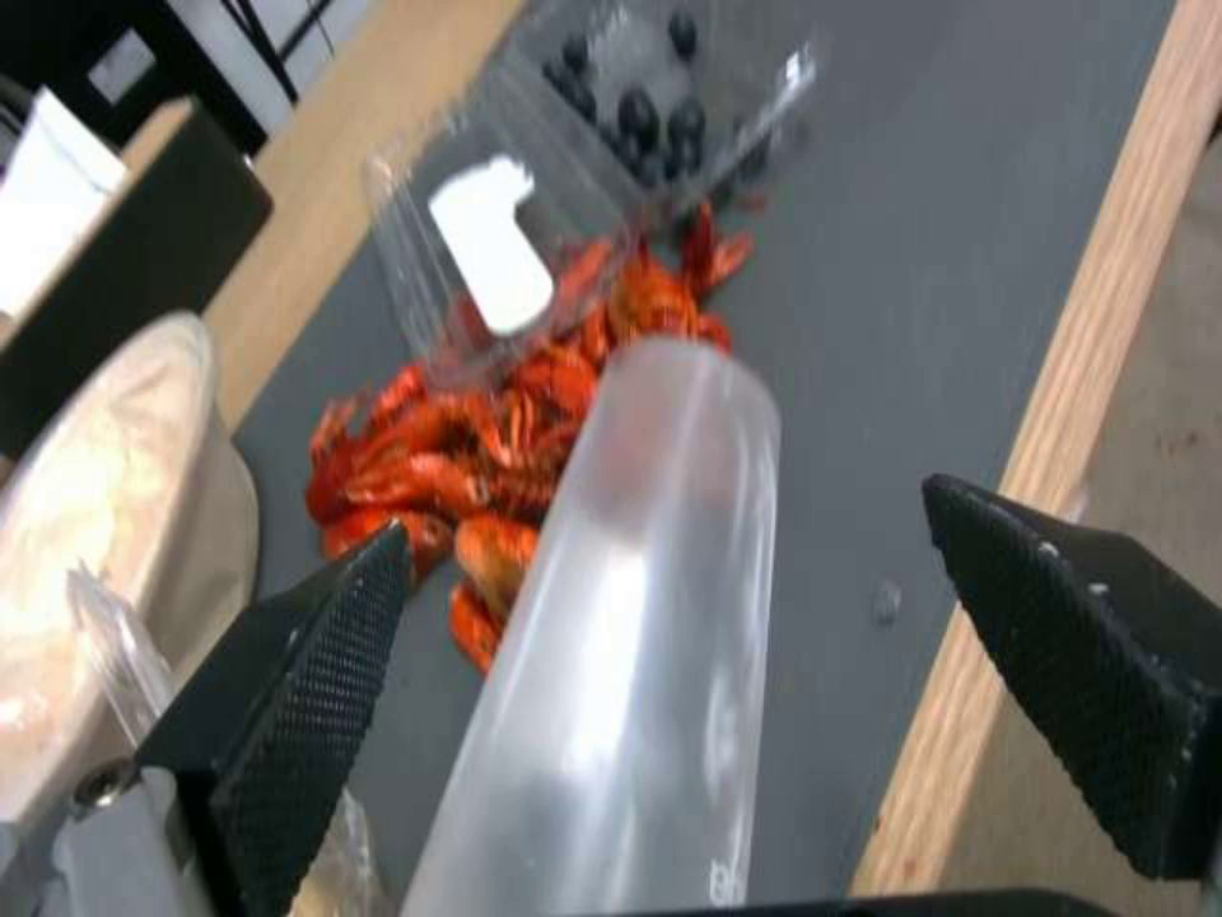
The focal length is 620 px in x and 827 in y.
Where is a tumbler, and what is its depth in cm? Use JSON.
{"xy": [635, 613], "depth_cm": 13.5}
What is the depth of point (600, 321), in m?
0.25
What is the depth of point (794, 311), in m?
0.24
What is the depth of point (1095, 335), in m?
0.19
